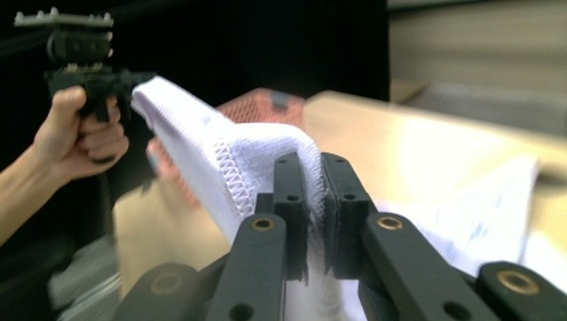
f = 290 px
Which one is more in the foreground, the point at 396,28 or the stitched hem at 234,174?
the stitched hem at 234,174
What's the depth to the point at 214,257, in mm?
416 mm
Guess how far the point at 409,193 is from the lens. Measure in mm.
417 mm
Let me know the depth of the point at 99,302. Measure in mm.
1345 mm
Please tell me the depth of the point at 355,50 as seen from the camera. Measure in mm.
1439 mm
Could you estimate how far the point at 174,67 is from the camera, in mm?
1107 mm
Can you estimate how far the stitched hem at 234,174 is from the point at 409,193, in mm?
359 mm
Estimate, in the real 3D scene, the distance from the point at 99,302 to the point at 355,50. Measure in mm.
1717 mm
